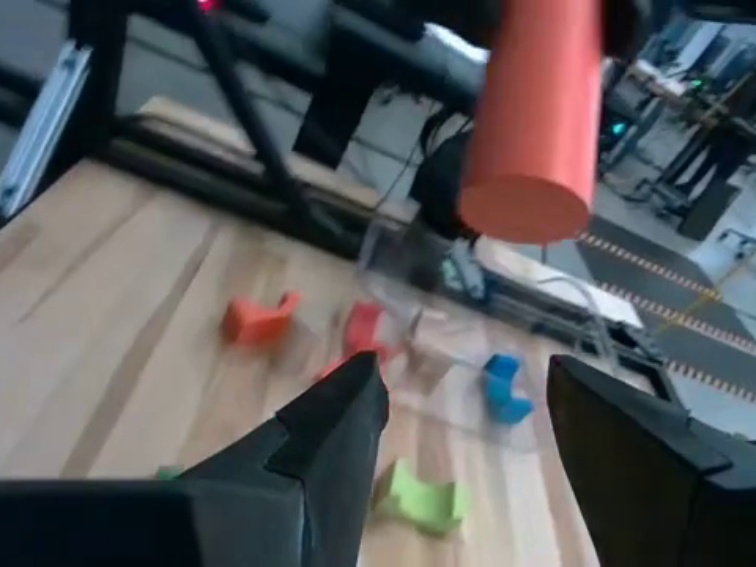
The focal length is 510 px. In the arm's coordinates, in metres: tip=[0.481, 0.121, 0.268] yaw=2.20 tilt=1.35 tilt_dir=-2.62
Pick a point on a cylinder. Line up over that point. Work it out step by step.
Cylinder: pixel (537, 111)
Going straight down, the gripper lands: below the image
Offset right in the image ≈ -0.008 m
Offset up in the image ≈ 0.028 m
Image right, in the arm's axes = (cos(yaw), sin(yaw)) = (cos(2.20), sin(2.20)) = (-0.589, 0.808)
Image up, in the arm's axes = (-sin(yaw), cos(yaw)) = (-0.808, -0.589)
Move = offset right × image right + offset up × image up = -0.008 × (-0.589, 0.808) + 0.028 × (-0.808, -0.589) = (-0.018, -0.023) m
New position = tip + move = (0.481, 0.121) + (-0.018, -0.023) = (0.463, 0.098) m
Distance to move = √((-0.018)² + (-0.023)²) = 0.029 m
Lined up before moving (within 0.02 m)? 0.029 ≥ 0.02, so no
